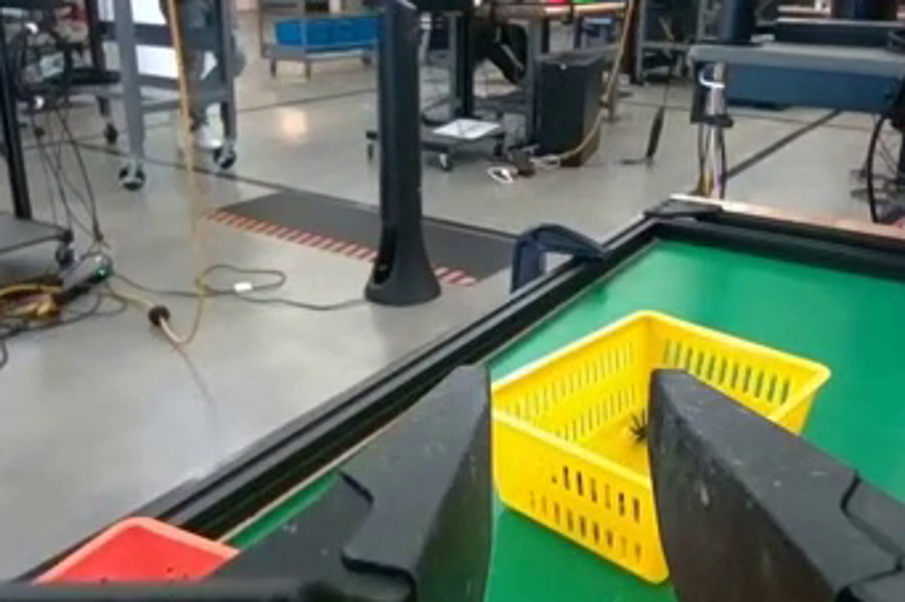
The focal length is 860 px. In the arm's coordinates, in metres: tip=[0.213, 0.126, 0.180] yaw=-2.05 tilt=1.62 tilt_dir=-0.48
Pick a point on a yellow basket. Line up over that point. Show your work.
Yellow basket: pixel (574, 481)
Going straight down, the gripper lands: below the picture
Gap right in the picture: about 0.024 m
Gap up in the picture: about 0.213 m
Picture right, in the arm's axes = (cos(yaw), sin(yaw)) = (cos(-2.05), sin(-2.05)) = (-0.461, -0.887)
Picture up, in the arm's axes = (-sin(yaw), cos(yaw)) = (0.887, -0.461)
Move = gap right * picture right + gap up * picture up = 0.024 * (-0.461, -0.887) + 0.213 * (0.887, -0.461) = (0.178, -0.119) m
Target = tip + move = (0.213, 0.126) + (0.178, -0.119) = (0.391, 0.007) m
Length of the move = sqrt(0.178^2 + (-0.119)^2) = 0.214 m
Lined up to begin with (within 0.02 m)? 0.214 >= 0.02, so no
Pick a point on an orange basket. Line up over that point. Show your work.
Orange basket: pixel (144, 550)
Going straight down, the gripper lands: below the picture
Gap right in the picture: about -0.130 m
Gap up in the picture: about 0.151 m
Picture right, in the arm's axes = (cos(yaw), sin(yaw)) = (cos(-2.05), sin(-2.05)) = (-0.461, -0.887)
Picture up, in the arm's axes = (-sin(yaw), cos(yaw)) = (0.887, -0.461)
Move = gap right * picture right + gap up * picture up = -0.130 * (-0.461, -0.887) + 0.151 * (0.887, -0.461) = (0.194, 0.046) m
Target = tip + move = (0.213, 0.126) + (0.194, 0.046) = (0.407, 0.172) m
Length of the move = sqrt(0.194^2 + 0.046^2) = 0.199 m
Lined up to begin with (within 0.02 m)? 0.199 >= 0.02, so no
